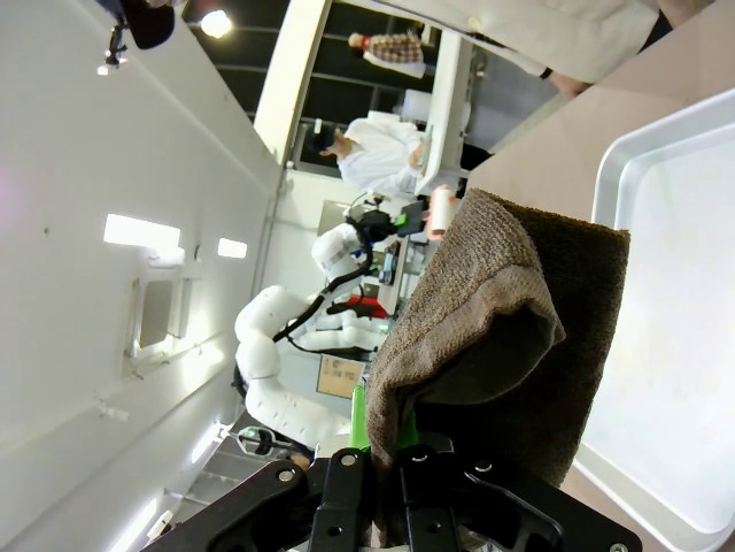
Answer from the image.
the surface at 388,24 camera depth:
6.23 m
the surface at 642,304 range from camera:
0.36 m
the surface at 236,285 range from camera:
5.05 m
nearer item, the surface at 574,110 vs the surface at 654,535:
the surface at 654,535
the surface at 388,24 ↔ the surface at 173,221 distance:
5.37 m
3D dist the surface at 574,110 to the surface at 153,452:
3.75 m
